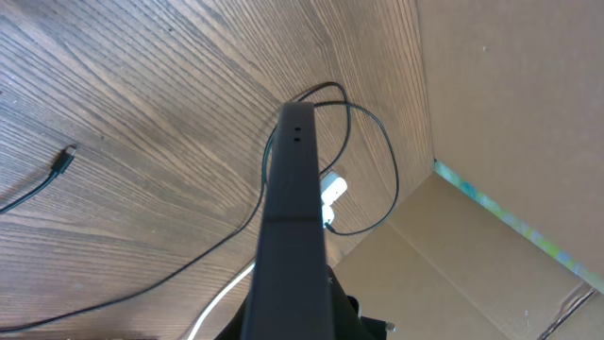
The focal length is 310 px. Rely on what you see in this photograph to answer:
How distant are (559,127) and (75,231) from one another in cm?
66.1

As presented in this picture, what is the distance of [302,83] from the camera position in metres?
0.43

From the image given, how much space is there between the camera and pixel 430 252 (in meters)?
0.84

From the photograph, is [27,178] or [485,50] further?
[485,50]

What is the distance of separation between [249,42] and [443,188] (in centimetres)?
75.2

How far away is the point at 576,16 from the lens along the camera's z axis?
31.6 centimetres

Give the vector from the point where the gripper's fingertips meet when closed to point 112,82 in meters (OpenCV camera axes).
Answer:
(-0.183, -0.118, 0.198)

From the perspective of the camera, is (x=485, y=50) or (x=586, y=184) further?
(x=586, y=184)

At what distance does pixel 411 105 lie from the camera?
635 millimetres

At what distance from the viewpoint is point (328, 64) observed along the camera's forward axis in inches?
17.33

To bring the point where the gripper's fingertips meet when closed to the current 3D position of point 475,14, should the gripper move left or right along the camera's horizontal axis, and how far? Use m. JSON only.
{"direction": "right", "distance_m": 0.231}

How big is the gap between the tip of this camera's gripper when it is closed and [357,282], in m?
0.86

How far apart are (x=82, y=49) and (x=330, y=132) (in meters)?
0.36

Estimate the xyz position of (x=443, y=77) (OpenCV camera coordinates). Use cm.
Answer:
(26.0, -17.1, 56.5)

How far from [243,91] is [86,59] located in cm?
16.5

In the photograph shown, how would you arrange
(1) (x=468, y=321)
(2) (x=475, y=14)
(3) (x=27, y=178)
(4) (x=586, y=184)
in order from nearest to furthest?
(3) (x=27, y=178)
(2) (x=475, y=14)
(4) (x=586, y=184)
(1) (x=468, y=321)

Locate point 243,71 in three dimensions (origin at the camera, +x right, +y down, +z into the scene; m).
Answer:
(-0.072, -0.119, 0.368)

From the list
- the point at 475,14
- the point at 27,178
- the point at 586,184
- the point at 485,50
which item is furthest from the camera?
the point at 586,184

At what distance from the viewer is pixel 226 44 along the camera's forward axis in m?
0.34

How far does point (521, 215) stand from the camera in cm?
71.9

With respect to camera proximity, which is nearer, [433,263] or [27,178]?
[27,178]

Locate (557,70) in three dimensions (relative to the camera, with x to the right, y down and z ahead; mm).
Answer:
(315, -124, 375)

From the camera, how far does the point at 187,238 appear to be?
0.48 meters

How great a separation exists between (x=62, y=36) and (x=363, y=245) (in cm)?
84.9

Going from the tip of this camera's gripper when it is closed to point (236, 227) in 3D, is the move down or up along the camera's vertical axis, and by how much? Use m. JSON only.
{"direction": "down", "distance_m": 0.066}

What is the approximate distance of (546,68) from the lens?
384 millimetres

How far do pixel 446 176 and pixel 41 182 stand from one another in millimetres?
910
